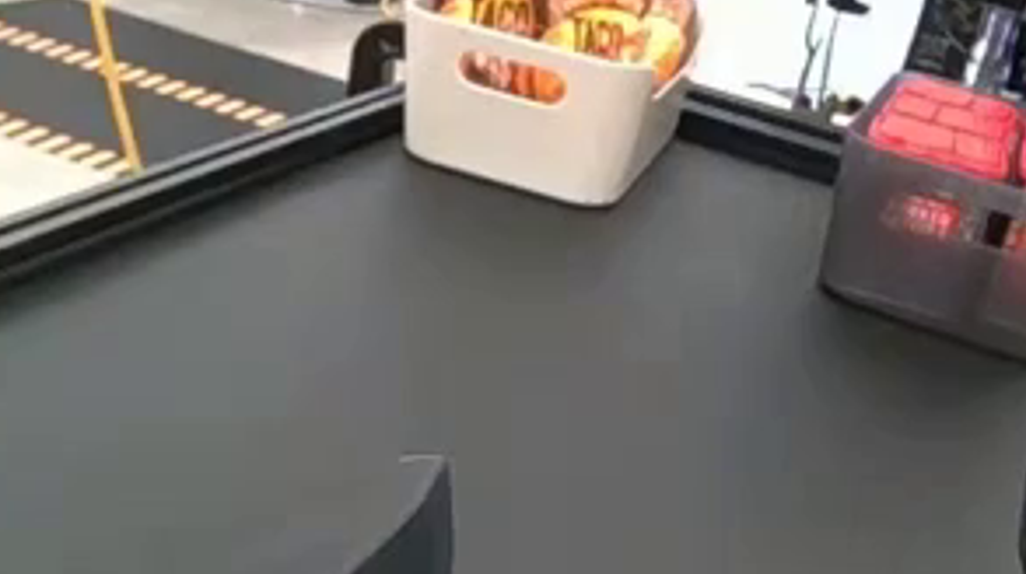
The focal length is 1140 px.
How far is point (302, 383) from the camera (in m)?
0.398
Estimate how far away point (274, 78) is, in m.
3.124
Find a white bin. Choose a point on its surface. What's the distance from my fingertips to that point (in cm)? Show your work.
Where the fingertips would meet: at (738, 528), depth ≈ 11.0 cm
White bin: at (565, 148), depth ≈ 54.7 cm
Forward = object depth - fingertip depth = 54.7 - 11.0 = 43.7 cm
Right of the fingertips ≈ -4.2 cm
Down from the fingertips ≈ -10.6 cm
Distance = sqrt(forward^2 + right^2 + down^2) = sqrt(43.7^2 + (-4.2)^2 + (-10.6)^2) = 45.2 cm
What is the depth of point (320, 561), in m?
0.082
